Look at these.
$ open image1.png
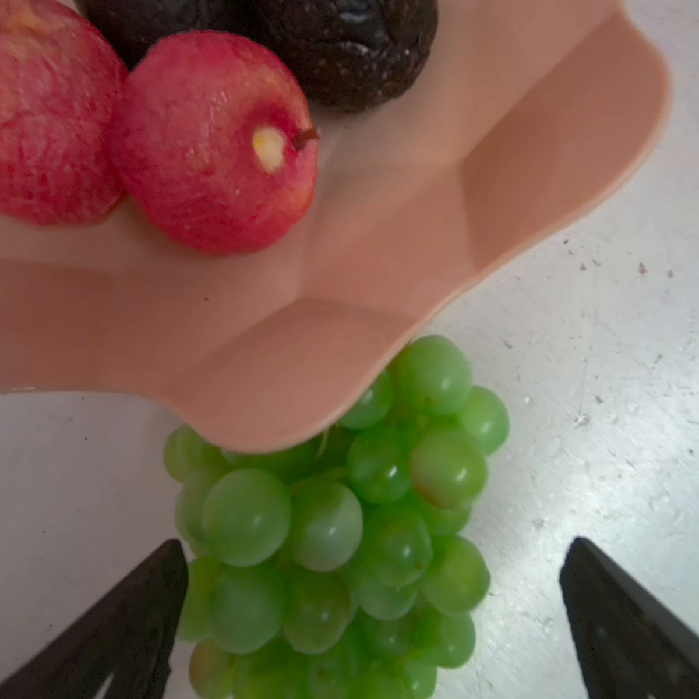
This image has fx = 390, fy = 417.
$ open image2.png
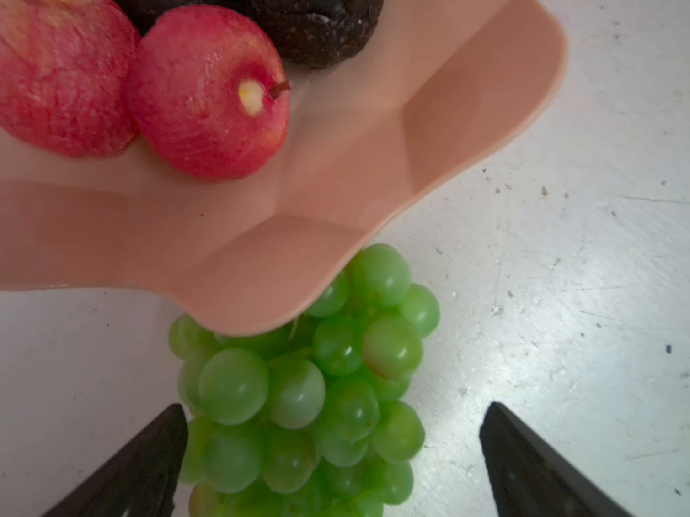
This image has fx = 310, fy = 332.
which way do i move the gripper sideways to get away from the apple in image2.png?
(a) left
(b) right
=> b
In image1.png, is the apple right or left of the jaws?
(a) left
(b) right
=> a
